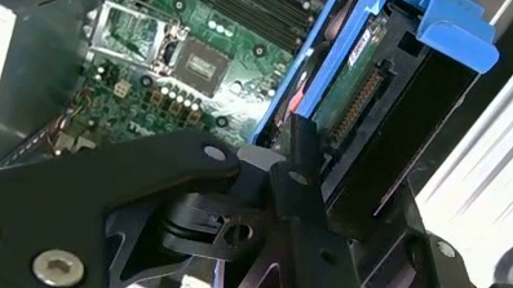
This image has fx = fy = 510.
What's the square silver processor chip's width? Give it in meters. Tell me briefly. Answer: Something like 0.04 metres.
